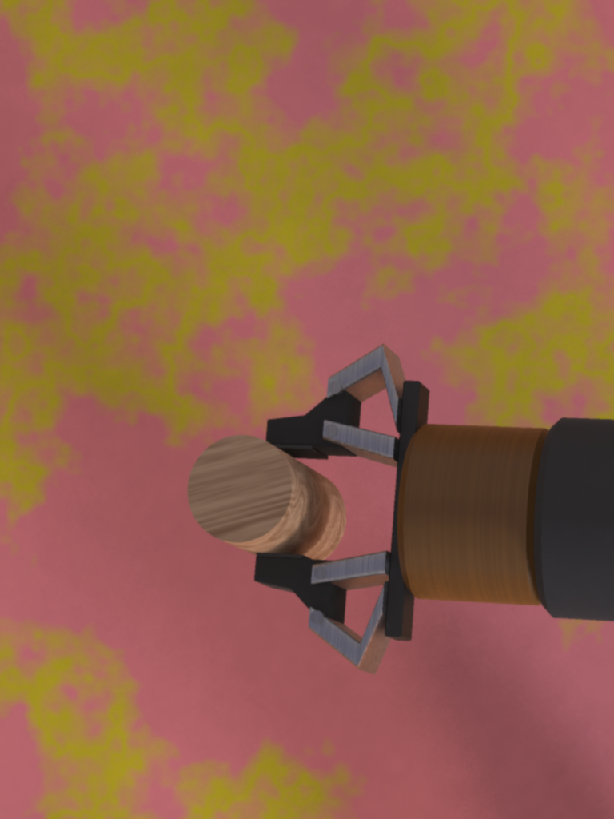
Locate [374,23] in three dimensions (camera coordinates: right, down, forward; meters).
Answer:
(0.031, -0.175, 1.141)

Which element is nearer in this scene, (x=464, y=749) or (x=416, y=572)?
(x=416, y=572)

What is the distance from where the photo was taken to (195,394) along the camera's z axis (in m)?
1.136

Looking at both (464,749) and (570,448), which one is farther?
(464,749)

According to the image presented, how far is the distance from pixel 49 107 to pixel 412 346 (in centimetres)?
19.7

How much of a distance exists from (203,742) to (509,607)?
0.150 m

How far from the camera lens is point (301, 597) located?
2.805 ft

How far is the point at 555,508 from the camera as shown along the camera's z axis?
81.5 centimetres

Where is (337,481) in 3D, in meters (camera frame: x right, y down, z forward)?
(0.014, 0.033, 1.133)

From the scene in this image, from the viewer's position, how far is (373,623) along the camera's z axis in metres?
0.845

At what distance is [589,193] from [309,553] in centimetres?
31.6

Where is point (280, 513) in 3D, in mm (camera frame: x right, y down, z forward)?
(-9, 35, 835)

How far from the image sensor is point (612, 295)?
3.719 ft

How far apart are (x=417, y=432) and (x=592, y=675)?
31.2 cm

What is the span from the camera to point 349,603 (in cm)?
113.1

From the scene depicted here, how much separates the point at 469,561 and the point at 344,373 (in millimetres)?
81

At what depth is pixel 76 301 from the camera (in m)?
1.139

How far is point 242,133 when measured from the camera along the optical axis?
1.141m

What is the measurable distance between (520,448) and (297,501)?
3.02 inches

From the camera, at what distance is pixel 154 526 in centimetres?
113.4
